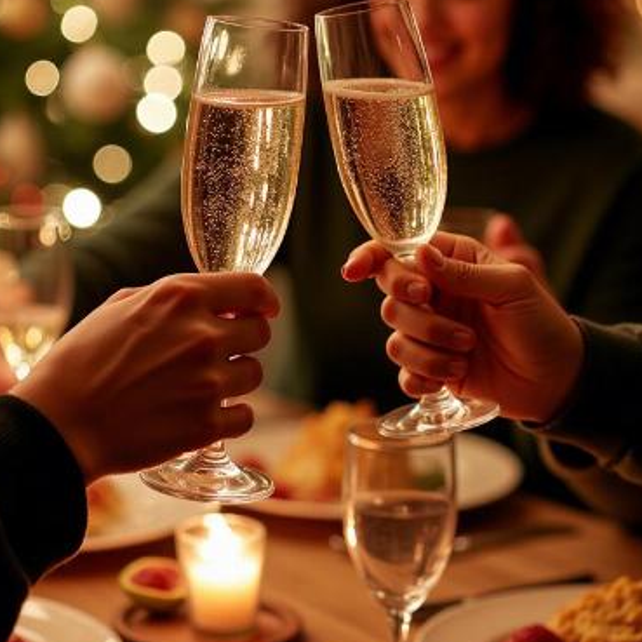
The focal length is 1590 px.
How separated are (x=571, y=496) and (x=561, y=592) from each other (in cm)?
73

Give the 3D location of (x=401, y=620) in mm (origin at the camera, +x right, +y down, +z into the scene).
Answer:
(60, 224, 1208)

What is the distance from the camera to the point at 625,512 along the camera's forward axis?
5.45 ft

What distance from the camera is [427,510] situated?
1224mm

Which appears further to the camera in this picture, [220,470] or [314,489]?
[314,489]

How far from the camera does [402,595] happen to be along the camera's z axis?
1.21 meters

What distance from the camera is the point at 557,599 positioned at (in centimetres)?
143

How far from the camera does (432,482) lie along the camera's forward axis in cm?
123

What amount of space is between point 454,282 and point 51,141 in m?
2.11

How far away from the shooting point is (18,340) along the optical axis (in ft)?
5.38

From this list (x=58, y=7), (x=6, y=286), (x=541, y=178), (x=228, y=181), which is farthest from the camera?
(x=58, y=7)

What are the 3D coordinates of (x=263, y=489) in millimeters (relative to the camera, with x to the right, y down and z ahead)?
(-37, 107, 1019)

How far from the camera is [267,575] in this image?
1.55 m

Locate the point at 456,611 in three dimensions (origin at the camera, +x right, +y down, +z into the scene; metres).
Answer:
(0.12, 0.25, 1.38)

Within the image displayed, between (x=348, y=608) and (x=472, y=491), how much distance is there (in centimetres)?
33

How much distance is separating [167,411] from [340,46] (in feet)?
0.95

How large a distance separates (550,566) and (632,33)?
102 inches

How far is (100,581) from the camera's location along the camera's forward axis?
5.01 ft

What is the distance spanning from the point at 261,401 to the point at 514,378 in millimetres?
1027

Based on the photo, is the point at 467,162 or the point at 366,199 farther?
the point at 467,162

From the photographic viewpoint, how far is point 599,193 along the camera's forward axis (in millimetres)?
2394

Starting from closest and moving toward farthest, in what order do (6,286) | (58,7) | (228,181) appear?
(228,181) < (6,286) < (58,7)

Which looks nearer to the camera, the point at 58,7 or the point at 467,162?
the point at 467,162
